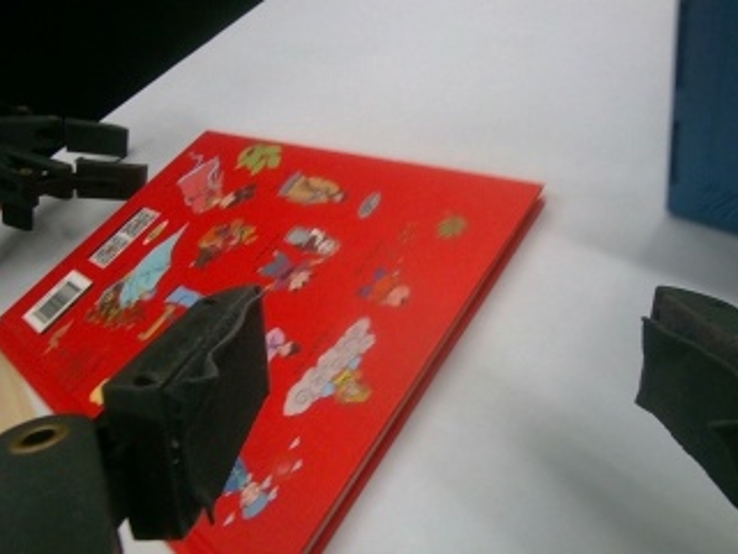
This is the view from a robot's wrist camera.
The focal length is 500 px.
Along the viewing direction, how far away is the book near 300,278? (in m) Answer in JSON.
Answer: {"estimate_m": 0.216}
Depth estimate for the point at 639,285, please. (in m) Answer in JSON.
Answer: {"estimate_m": 0.160}
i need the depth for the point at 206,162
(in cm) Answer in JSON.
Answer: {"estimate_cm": 31.4}
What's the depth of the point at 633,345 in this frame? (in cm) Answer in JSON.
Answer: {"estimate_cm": 14.9}
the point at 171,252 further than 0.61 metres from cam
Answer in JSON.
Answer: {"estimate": false}
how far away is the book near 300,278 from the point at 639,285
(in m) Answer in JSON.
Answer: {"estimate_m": 0.131}
